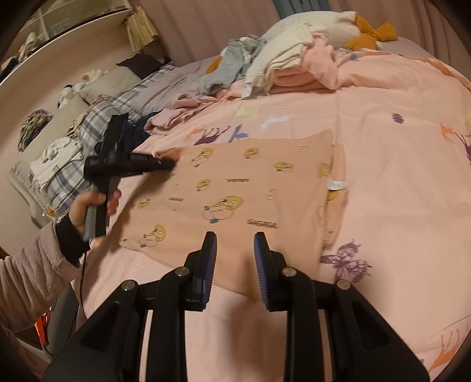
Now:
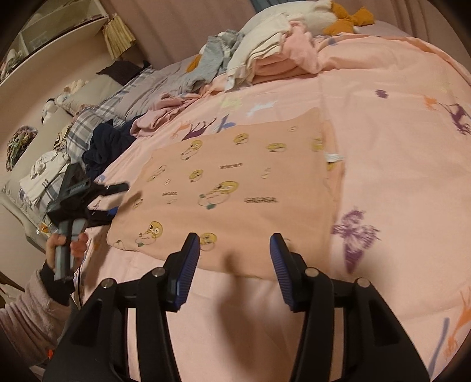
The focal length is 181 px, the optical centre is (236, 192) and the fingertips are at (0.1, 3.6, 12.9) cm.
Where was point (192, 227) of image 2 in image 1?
[195, 237]
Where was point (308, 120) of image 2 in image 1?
[320, 142]
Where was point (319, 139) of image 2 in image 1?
[327, 164]
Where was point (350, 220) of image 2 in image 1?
[344, 252]
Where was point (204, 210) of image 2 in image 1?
[207, 223]
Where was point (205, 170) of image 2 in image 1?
[212, 180]
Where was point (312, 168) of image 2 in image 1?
[314, 194]
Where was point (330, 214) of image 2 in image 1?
[324, 243]
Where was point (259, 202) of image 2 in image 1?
[260, 224]
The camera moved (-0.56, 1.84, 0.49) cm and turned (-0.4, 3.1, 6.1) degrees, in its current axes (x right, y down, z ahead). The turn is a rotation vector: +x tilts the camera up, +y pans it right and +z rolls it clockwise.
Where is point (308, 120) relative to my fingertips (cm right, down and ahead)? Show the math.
Match in image 1: (320, 142)
Lens distortion: too large to triangulate
Depth ≈ 23.3 cm
Right of the camera ≈ 10.5 cm
Down from the camera ≈ -10.4 cm
From the fingertips = (right, down, depth) - fingertips = (10.5, -10.4, 23.3) - (0.1, 3.6, 12.9) = (10.4, -14.0, 10.4) cm
Is that point where the fingertips would close? no
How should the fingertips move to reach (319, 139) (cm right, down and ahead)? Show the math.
Match in image 1: (327, 164)
Lens distortion: too large to triangulate
Depth ≈ 19.8 cm
Right of the camera ≈ 10.2 cm
Down from the camera ≈ -6.4 cm
From the fingertips = (right, down, depth) - fingertips = (10.2, -6.4, 19.8) - (0.1, 3.6, 12.9) = (10.1, -10.0, 6.9) cm
Is that point where the fingertips would close? no
